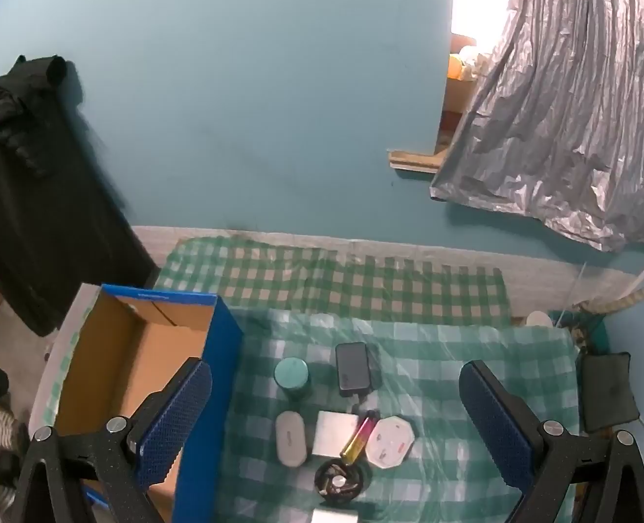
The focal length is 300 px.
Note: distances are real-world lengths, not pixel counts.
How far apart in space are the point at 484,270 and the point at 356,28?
2.541 ft

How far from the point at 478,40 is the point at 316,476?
87.0 centimetres

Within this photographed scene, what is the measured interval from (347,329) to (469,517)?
331mm

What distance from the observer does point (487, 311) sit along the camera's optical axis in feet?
2.556

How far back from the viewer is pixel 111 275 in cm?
98.5

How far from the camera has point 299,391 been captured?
34.2 centimetres

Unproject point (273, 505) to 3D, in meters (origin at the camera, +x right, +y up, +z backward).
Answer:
(-0.065, -0.304, -0.284)

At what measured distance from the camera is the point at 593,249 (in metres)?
0.706

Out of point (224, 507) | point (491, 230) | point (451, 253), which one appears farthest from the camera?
point (451, 253)

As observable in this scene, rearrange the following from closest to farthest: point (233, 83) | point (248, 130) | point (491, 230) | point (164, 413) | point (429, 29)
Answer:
1. point (164, 413)
2. point (429, 29)
3. point (233, 83)
4. point (248, 130)
5. point (491, 230)

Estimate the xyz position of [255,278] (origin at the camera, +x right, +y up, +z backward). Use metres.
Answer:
(-0.211, -0.053, -0.932)

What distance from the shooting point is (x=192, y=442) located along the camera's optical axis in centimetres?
26.0

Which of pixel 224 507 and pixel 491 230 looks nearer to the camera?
pixel 224 507

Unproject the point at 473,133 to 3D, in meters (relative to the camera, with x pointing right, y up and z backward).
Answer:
(0.298, 0.262, -0.512)

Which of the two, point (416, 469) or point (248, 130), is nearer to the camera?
point (416, 469)

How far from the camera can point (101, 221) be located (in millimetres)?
904

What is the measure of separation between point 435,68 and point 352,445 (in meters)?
0.651

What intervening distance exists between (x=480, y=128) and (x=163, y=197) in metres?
0.952

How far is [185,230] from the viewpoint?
3.413 feet

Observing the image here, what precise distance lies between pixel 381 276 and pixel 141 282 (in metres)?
1.021

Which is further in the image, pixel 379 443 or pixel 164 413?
pixel 379 443

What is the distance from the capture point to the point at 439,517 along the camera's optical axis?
9.97 inches

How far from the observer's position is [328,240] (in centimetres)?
94.1
